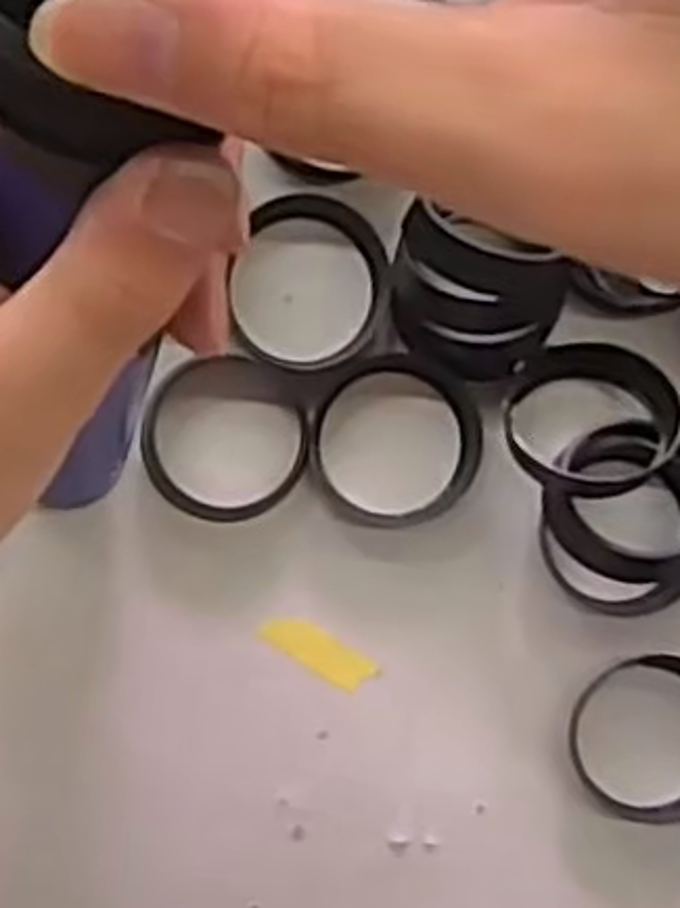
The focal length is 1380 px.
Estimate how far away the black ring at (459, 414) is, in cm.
35.6
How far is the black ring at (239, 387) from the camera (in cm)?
35.4
